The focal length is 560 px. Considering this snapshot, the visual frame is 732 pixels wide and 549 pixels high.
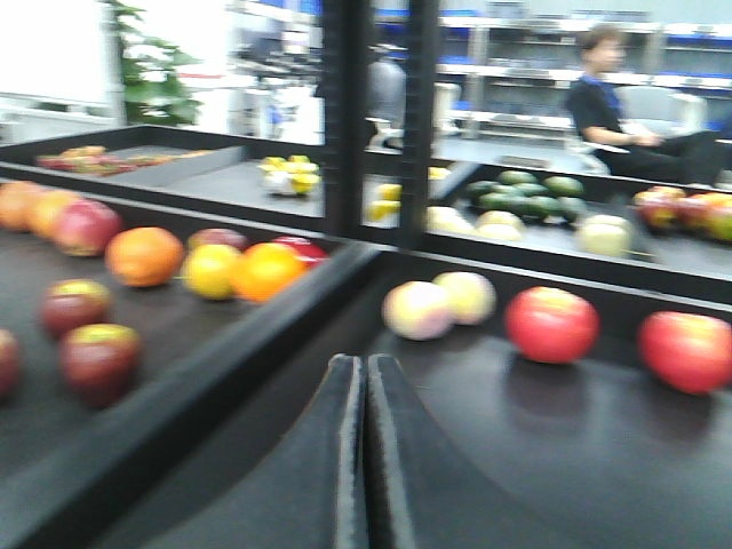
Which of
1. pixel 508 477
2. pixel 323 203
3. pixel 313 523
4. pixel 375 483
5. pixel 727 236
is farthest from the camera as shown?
pixel 727 236

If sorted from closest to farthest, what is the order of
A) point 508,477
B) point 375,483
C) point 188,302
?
point 375,483 < point 508,477 < point 188,302

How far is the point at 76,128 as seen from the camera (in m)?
2.021

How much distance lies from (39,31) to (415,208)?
1697mm

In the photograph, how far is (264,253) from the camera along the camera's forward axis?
802 mm

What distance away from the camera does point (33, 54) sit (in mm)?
1956

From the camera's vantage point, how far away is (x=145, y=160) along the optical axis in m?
1.632

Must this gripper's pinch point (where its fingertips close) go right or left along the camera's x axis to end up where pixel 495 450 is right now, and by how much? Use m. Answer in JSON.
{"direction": "right", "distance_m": 0.129}

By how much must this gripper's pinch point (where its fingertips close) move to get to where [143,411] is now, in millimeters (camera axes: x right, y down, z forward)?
(-180, 97, 348)

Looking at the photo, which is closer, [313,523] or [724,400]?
[313,523]

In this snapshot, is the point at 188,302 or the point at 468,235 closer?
the point at 188,302

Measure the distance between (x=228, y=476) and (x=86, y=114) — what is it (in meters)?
1.877

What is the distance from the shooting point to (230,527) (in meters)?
0.060

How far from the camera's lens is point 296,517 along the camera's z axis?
0.063 meters

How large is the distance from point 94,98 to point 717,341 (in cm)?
193.4

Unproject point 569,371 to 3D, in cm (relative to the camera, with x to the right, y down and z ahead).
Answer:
(25.5, 14.2, 70.4)

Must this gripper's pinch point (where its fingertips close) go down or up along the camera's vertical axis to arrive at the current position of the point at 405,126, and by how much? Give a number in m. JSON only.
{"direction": "up", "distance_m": 0.224}

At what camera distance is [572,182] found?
4.821 feet

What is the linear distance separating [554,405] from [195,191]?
42.74 inches

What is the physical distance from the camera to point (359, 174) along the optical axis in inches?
37.07

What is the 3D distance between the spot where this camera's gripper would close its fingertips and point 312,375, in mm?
524

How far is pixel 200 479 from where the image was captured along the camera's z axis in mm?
476

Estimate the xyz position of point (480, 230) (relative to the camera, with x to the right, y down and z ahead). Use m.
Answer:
(0.210, -0.047, 1.010)

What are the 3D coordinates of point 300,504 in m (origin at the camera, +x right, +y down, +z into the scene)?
(-0.007, 0.029, 0.066)

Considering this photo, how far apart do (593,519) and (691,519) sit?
0.085m

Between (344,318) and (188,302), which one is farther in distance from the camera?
(188,302)

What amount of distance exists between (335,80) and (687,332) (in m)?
0.587
